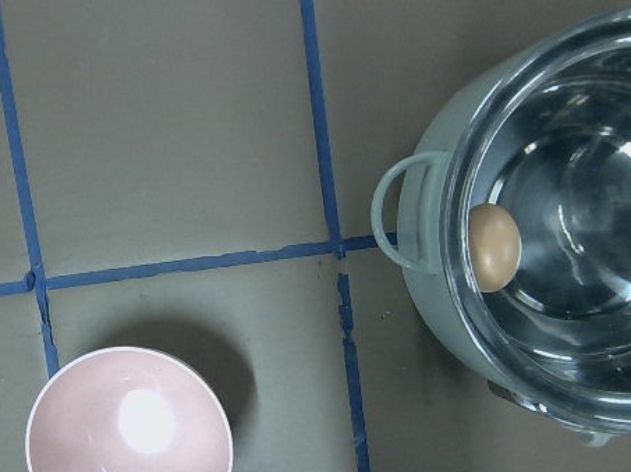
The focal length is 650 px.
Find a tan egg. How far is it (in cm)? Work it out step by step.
Position in the image: (493, 233)
Endpoints: (488, 203), (502, 287)
Size in pixels = sqrt((502 - 488)^2 + (287 - 203)^2) = 85 px
Physical size: about 5.6 cm
Depth = focal length * physical size / size in pixels = 650 * 5.6 / 85 = 42.8 cm
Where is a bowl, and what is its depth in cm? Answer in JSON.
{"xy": [127, 439], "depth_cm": 52.2}
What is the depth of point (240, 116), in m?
0.50
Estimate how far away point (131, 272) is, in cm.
51.7
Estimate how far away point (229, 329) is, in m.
0.52
